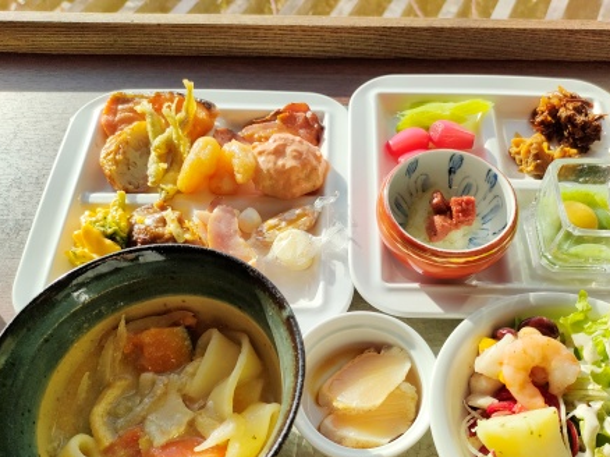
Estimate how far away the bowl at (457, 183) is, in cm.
41.7
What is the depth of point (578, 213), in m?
0.41
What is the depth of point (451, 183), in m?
0.39
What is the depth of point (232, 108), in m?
0.44
